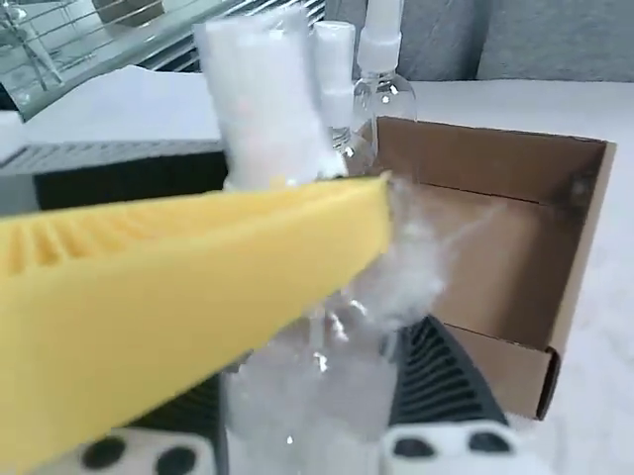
What distance separates the spot at pixel (580, 331) from the camera?
238 mm.
distance camera the spot at pixel (607, 224)
288 mm.
Tell me which of the spot at pixel (203, 116) and the spot at pixel (571, 211) sits nearer to the lens.
It's the spot at pixel (571, 211).
Of the spot at pixel (430, 47) and the spot at pixel (148, 114), which is a longer way from the camera?
The more distant is the spot at pixel (148, 114).
So how far is the spot at pixel (580, 331) from the spot at pixel (607, 224)?
Best guess: 90 mm.
What is the depth value of the spot at pixel (50, 127)?
The spot at pixel (50, 127) sits about 607 mm away.
